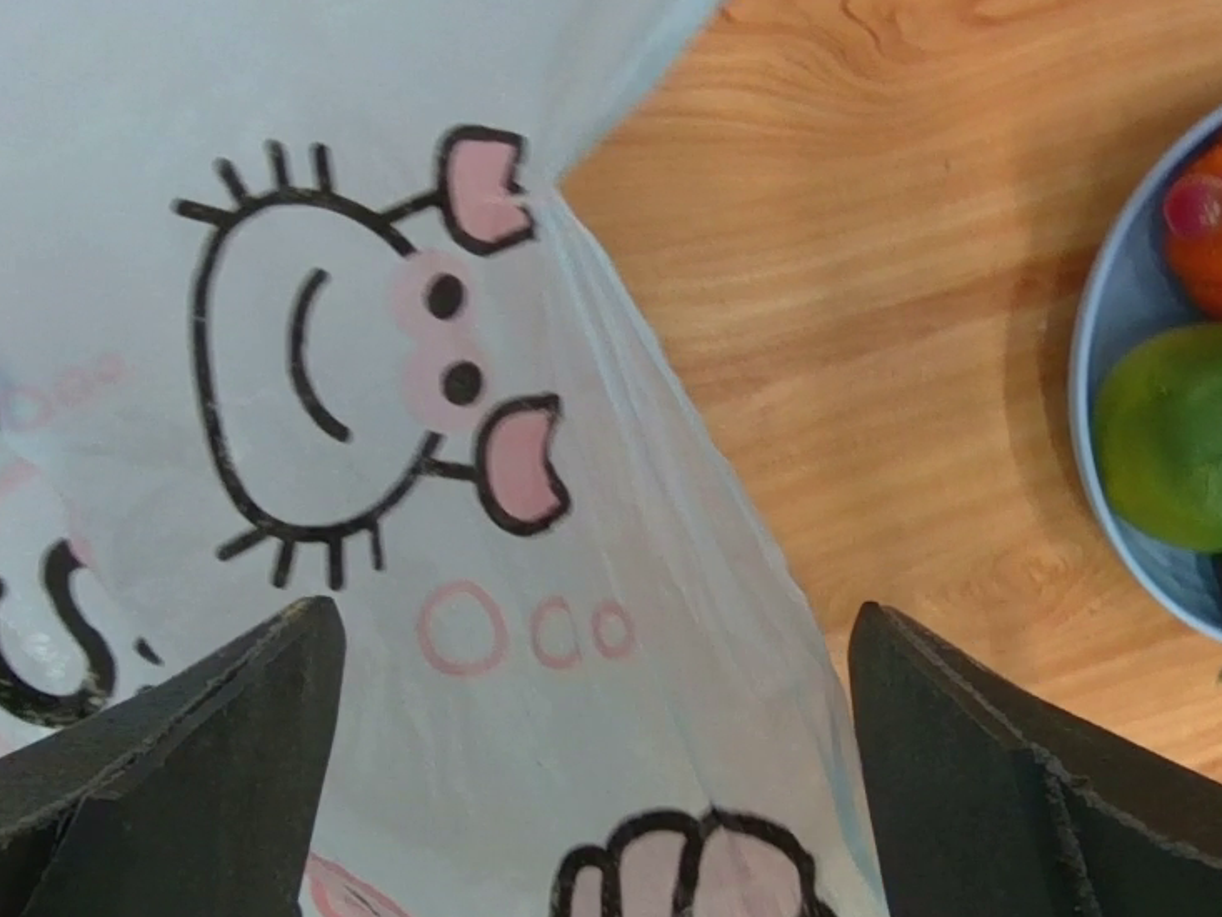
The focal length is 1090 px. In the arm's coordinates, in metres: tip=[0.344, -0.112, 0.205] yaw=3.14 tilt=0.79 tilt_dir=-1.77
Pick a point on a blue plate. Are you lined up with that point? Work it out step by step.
Blue plate: pixel (1102, 359)
Going straight down, the gripper lands at: (479, 493)
Offset right in the image ≈ 0.208 m
Offset up in the image ≈ 0.044 m
Image right, in the arm's axes = (cos(yaw), sin(yaw)) = (cos(3.14), sin(3.14)) = (-1.000, 0.002)
Image up, in the arm's axes = (-sin(yaw), cos(yaw)) = (-0.002, -1.000)
Move = offset right * image right + offset up * image up = 0.208 * (-1.000, 0.002) + 0.044 * (-0.002, -1.000) = (-0.208, -0.044) m
New position = tip + move = (0.344, -0.112) + (-0.208, -0.044) = (0.136, -0.156) m
Distance to move = sqrt((-0.208)^2 + (-0.044)^2) = 0.213 m
Lined up (within 0.02 m)? 0.213 >= 0.02, so no
